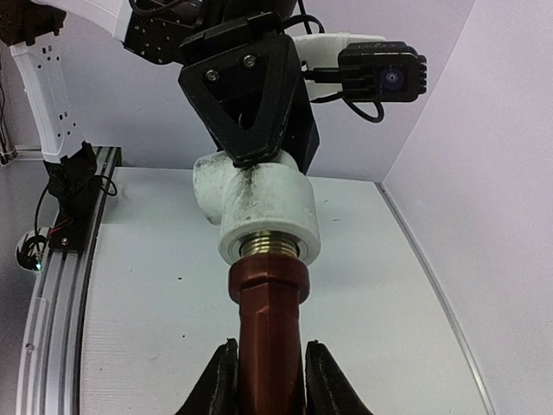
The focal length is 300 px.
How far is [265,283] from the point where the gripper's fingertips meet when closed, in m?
0.027

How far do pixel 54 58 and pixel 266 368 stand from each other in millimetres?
466

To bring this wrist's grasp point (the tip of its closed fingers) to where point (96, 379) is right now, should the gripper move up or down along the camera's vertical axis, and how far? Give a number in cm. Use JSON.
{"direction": "down", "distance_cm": 19.3}

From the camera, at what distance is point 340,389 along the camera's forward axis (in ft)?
0.210

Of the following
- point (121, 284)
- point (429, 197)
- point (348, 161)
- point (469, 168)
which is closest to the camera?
point (121, 284)

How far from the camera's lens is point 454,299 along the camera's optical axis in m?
0.585

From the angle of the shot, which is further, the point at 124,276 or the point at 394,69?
the point at 124,276

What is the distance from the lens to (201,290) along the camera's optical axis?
1.579 ft

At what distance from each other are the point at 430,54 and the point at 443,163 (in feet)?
0.914

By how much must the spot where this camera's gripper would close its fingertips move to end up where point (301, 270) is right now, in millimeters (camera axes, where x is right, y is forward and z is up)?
(9, 6, 30)

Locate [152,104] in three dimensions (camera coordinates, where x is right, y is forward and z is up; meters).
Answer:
(-0.254, 0.582, 0.223)

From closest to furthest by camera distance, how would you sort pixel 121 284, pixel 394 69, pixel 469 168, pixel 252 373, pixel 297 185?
pixel 252 373, pixel 297 185, pixel 394 69, pixel 121 284, pixel 469 168

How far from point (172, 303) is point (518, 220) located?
26.11 inches

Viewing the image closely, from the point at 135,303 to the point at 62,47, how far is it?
20.43 inches

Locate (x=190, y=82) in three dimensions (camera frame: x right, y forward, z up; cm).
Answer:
(-4.2, 14.5, 6.7)

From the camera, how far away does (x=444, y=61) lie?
0.618 m

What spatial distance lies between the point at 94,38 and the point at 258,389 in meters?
0.638

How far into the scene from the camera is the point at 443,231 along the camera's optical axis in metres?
0.645

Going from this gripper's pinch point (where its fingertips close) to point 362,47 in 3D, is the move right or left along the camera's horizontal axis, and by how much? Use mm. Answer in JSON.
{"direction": "right", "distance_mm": 54}

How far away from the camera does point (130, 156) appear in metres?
0.661

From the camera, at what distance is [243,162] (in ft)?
0.391

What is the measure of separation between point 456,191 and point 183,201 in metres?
0.625

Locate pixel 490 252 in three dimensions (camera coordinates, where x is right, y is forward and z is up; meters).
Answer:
(0.466, 0.509, -0.095)

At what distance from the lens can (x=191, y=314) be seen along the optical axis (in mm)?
445

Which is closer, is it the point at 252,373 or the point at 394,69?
the point at 252,373

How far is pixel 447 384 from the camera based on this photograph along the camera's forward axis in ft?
1.421

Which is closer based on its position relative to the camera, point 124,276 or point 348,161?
point 124,276
